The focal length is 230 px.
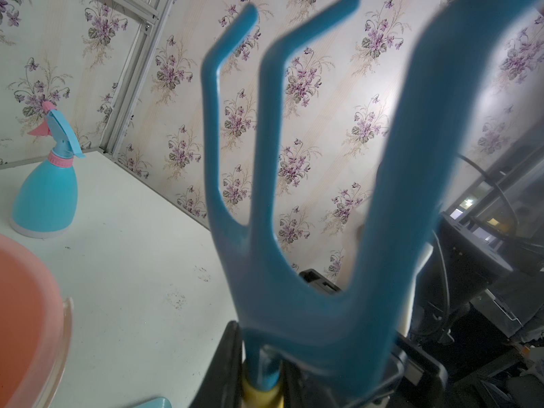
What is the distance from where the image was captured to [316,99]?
670 millimetres

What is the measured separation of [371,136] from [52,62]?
2.608ft

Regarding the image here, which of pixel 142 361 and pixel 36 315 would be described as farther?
pixel 142 361

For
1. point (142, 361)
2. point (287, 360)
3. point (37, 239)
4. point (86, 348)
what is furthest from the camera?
point (37, 239)

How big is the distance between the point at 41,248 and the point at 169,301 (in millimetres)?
236

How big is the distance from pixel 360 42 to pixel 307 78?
0.159 m

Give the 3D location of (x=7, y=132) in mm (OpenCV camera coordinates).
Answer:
(-546, -138, 454)

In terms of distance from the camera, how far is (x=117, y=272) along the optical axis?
44.1 centimetres

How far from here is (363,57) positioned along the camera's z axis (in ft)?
2.064

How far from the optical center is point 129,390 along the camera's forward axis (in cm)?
32.6

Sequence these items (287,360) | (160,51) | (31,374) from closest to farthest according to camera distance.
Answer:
(287,360)
(31,374)
(160,51)

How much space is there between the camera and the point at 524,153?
673mm

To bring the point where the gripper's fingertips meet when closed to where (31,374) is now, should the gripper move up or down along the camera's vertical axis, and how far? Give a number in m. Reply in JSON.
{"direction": "down", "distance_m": 0.065}

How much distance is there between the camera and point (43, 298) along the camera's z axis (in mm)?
194

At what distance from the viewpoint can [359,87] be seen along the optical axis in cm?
65.2

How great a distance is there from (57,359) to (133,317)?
9.67 inches

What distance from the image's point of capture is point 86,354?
325mm

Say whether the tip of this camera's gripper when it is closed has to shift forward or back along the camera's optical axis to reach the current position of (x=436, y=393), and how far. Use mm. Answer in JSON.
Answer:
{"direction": "forward", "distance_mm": 39}

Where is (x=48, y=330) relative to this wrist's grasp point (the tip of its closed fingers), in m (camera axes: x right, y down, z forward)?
(-0.179, 0.047, 0.085)

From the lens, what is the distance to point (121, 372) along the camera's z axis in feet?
1.101

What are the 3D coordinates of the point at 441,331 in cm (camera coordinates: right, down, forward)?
(14.9, 10.5, 20.6)

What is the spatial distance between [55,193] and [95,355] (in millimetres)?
252

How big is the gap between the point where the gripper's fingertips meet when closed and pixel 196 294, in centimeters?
47.2

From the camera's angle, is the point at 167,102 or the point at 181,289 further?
the point at 167,102

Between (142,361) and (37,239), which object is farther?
(37,239)

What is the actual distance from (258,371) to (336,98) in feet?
2.315

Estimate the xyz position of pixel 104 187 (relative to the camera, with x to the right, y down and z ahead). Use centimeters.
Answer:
(-43.4, -4.1, 58.0)
